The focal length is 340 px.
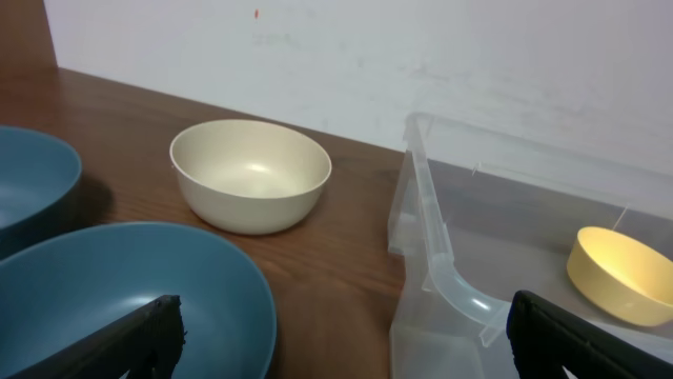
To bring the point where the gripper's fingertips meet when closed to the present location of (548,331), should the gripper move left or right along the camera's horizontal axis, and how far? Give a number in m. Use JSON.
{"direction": "right", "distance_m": 0.046}

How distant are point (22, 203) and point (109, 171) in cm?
8.6

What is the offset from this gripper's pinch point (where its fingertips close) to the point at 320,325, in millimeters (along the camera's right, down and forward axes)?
(-15, 78, 186)

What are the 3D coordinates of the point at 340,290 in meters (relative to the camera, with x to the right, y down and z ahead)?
(0.001, 0.093, 0.319)

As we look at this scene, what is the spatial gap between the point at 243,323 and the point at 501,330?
0.202m

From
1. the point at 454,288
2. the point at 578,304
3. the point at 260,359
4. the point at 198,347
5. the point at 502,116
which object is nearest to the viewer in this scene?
the point at 454,288

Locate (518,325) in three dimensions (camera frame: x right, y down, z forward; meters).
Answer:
(0.043, 0.033, 0.082)

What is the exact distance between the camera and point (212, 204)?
316mm

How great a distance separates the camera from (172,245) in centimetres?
26.6

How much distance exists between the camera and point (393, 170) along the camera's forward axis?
21.52 inches

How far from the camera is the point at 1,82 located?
508 millimetres

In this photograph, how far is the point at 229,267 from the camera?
0.259m

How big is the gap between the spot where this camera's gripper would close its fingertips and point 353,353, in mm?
197

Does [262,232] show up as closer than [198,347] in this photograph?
No

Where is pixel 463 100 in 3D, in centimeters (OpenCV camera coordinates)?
(20.2, -14.6, 55.5)

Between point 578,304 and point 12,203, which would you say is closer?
point 12,203

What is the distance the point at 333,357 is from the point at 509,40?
0.498 metres

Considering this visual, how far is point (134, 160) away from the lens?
41.9cm

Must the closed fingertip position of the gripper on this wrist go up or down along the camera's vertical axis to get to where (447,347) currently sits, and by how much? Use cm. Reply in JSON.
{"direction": "down", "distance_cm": 5.9}

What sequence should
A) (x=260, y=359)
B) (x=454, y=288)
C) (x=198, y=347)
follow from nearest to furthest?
(x=454, y=288), (x=260, y=359), (x=198, y=347)

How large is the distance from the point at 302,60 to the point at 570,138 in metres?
0.463

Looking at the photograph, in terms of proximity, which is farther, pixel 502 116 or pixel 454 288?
pixel 502 116

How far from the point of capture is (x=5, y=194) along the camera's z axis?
0.322m

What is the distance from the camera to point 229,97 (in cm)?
59.6

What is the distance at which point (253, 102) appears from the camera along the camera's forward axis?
0.597 meters

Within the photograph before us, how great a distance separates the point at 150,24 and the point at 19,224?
43.6 centimetres

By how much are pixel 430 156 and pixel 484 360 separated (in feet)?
0.823
